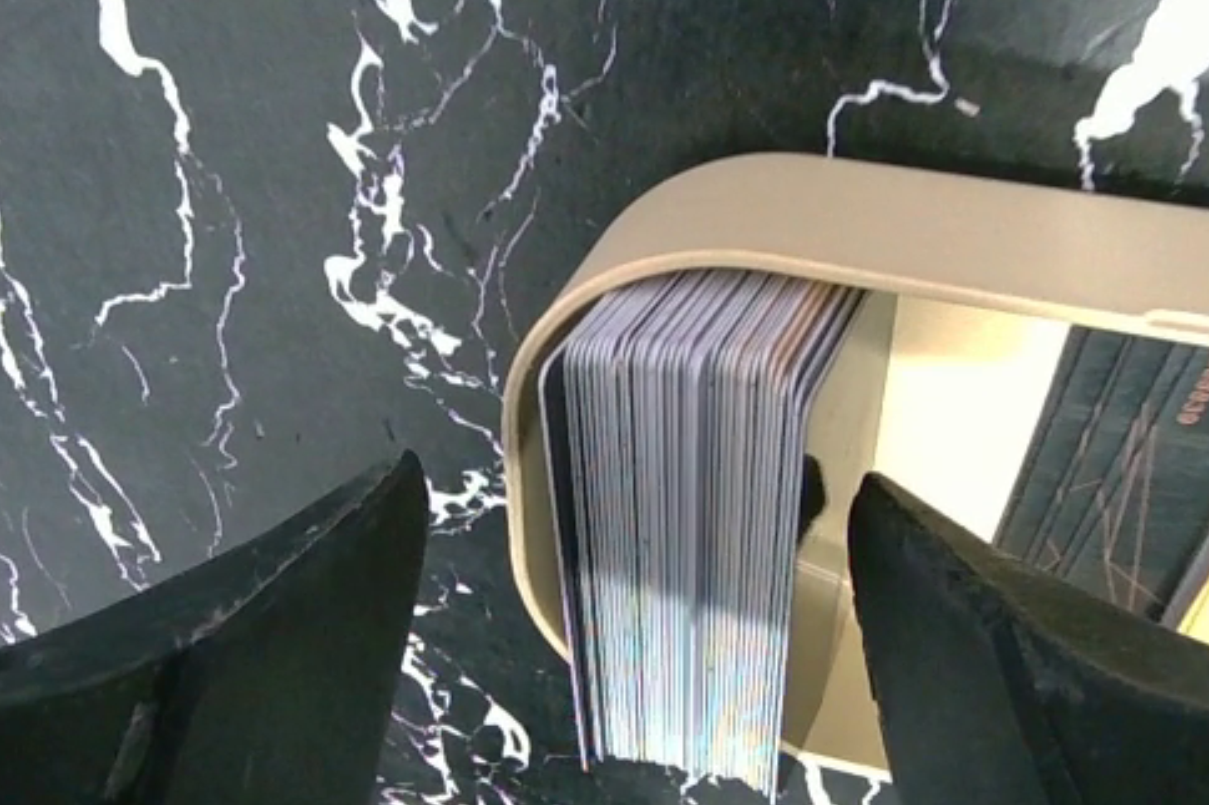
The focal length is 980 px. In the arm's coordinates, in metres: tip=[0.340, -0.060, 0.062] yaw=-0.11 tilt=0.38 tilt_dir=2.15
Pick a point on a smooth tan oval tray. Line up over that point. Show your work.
Smooth tan oval tray: at (988, 267)
Spot straight below the gripper: (633, 487)
Gap right in the picture ≈ 0.045 m
Gap up in the picture ≈ 0.043 m
Picture right, in the arm's axes = (cos(yaw), sin(yaw)) = (cos(-0.11), sin(-0.11)) = (0.994, -0.110)
Picture up, in the arm's axes = (-sin(yaw), cos(yaw)) = (0.110, 0.994)
Move = gap right × picture right + gap up × picture up = 0.045 × (0.994, -0.110) + 0.043 × (0.110, 0.994) = (0.049, 0.038) m
New position = tip + move = (0.340, -0.060) + (0.049, 0.038) = (0.389, -0.022) m
Distance to move = √(0.049² + 0.038²) = 0.062 m
Lined up before the move (within 0.02 m)? 0.062 ≥ 0.02, so no
